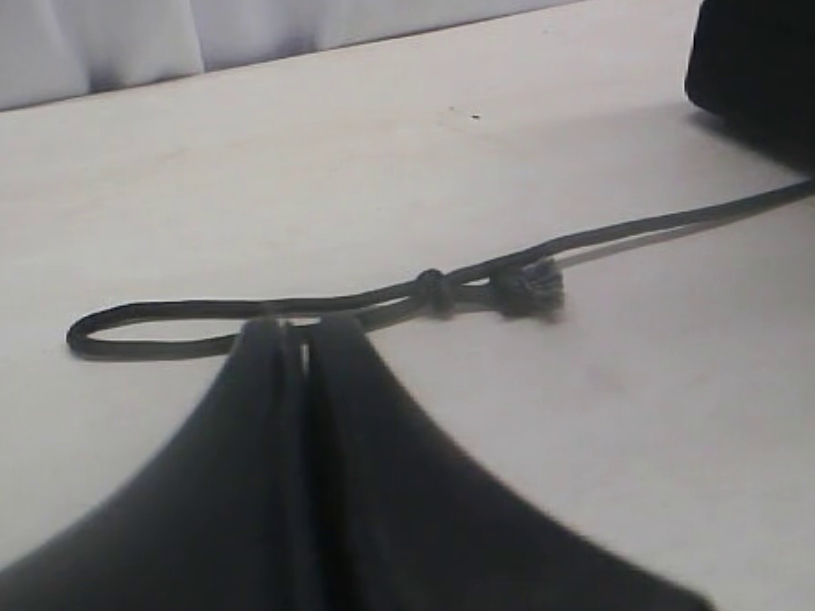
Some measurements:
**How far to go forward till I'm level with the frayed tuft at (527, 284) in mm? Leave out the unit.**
271

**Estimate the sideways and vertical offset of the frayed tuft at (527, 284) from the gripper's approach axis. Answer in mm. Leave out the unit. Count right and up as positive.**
101, -117

